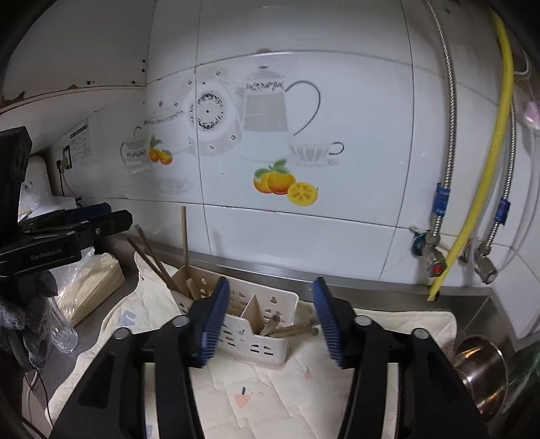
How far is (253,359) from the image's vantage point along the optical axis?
0.300 metres

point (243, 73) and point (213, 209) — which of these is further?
point (213, 209)

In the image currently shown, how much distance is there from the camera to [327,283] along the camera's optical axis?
339 mm

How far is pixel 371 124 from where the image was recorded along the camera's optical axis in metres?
0.229

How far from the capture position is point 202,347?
0.228ft

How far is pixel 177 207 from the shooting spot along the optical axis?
384 millimetres

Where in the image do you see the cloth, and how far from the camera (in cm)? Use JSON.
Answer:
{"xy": [326, 388], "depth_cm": 25.8}

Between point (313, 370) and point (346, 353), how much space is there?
0.984ft

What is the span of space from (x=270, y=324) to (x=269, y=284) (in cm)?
10.0

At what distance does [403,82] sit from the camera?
0.184m

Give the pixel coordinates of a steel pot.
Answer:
[483,368]

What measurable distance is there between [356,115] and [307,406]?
0.431 m

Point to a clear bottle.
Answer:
(64, 333)

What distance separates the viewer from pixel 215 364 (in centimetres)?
30.1

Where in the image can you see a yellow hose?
(473, 220)

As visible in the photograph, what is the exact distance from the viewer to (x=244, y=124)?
278 millimetres

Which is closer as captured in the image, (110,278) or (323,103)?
(323,103)

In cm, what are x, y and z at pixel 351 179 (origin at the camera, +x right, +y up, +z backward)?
(11.6, 7.1, -27.3)

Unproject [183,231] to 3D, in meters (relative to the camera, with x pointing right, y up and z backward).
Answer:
(-0.140, -0.003, -0.317)

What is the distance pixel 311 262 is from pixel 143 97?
17.92 inches

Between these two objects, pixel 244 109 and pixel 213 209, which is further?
pixel 213 209
